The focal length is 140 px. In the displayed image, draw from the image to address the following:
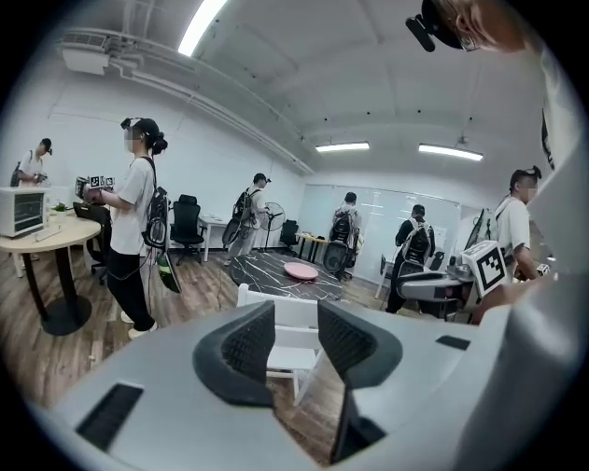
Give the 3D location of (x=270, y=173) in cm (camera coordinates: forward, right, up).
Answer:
(353.8, -64.7, 166.8)

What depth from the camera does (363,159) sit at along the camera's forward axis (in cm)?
329.4

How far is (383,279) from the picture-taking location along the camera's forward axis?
2.226 meters

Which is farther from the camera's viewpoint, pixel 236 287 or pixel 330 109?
pixel 330 109

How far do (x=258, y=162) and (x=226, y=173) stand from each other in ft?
2.933

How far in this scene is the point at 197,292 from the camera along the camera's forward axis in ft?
4.669

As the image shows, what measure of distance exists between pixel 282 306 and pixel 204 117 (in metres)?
3.408

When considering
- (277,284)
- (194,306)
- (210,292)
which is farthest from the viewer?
(210,292)

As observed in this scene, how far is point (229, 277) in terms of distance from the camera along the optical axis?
198.7cm

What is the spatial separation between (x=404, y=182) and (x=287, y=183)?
312.2 cm

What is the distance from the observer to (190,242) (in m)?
1.970

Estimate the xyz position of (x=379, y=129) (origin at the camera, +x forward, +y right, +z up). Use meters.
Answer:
(2.427, 1.913, 2.399)

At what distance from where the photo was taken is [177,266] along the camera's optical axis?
5.931ft

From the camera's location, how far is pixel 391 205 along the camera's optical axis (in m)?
2.895

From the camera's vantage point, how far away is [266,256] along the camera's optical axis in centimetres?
119.8

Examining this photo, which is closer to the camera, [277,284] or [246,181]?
[277,284]

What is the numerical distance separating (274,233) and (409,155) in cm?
415.6

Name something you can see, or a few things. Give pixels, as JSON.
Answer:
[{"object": "chair", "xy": [292, 340]}]
